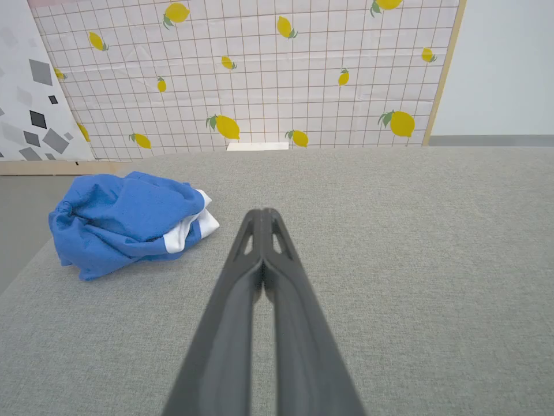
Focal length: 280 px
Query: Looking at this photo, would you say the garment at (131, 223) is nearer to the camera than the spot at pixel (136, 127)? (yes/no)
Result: Yes
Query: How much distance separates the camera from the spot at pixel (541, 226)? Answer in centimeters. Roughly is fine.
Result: About 31 centimeters
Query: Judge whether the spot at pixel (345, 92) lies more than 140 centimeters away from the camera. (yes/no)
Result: No
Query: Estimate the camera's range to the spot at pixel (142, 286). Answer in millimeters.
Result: About 267 millimeters
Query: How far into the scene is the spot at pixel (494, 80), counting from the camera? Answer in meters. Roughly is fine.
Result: About 1.01 meters
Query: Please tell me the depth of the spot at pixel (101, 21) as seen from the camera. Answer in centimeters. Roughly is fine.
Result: About 76 centimeters
